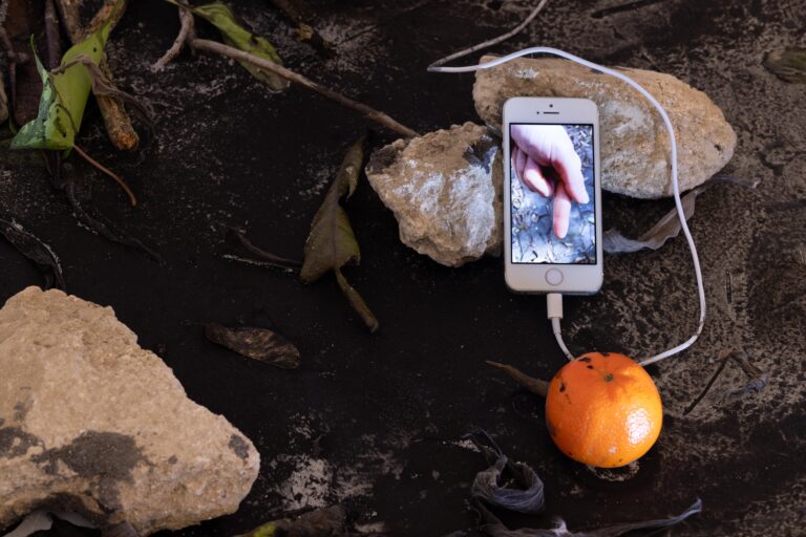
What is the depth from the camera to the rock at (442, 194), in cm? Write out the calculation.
Edges: (453, 125), (453, 267)
Physical span across the view ≈ 8.5 cm
Span in the image = 267 − 125 = 142 px
Focal length ≈ 2200 px
Distance from the camera = focal length × physical span / span in the image = 2200 × 8.5 / 142 = 131.7 cm
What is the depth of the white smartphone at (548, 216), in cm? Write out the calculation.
Edges: (551, 97), (553, 293)
Physical span across the view ≈ 11.8 cm
Span in the image = √((553 − 551)² + (293 − 97)²) = 196 px
Distance from the camera = focal length × physical span / span in the image = 2200 × 11.8 / 196 = 132.4 cm
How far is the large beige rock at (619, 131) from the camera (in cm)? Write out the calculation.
Edges: (473, 98), (735, 151)
Physical span across the view ≈ 16.4 cm
Span in the image = √((735 − 473)² + (151 − 98)²) = 267 px
Distance from the camera = focal length × physical span / span in the image = 2200 × 16.4 / 267 = 135.1 cm
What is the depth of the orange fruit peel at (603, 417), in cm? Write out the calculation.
Edges: (544, 411), (663, 412)
Physical span across the view ≈ 6.8 cm
Span in the image = √((663 − 544)² + (412 − 411)²) = 119 px
Distance from the camera = focal length × physical span / span in the image = 2200 × 6.8 / 119 = 125.7 cm
